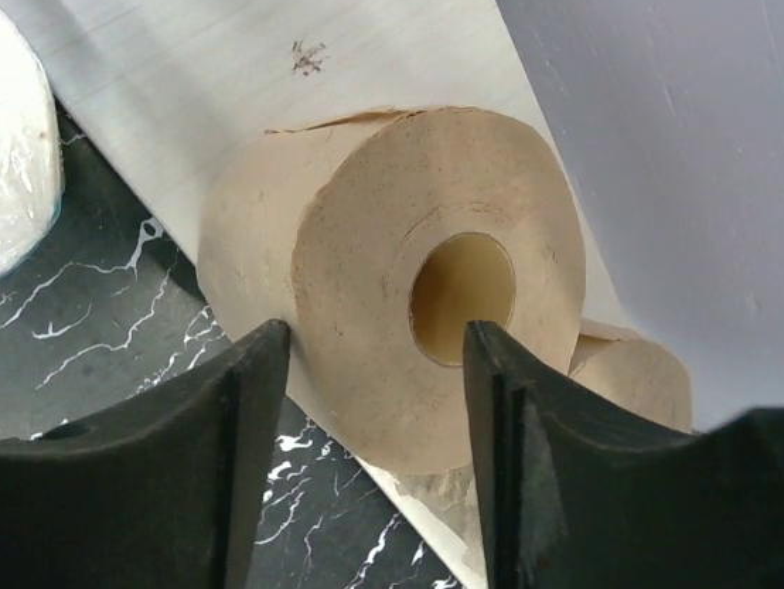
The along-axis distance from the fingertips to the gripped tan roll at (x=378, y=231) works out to 1.9 cm.
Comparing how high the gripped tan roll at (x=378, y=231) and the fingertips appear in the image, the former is higher.
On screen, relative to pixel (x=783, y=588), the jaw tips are higher.
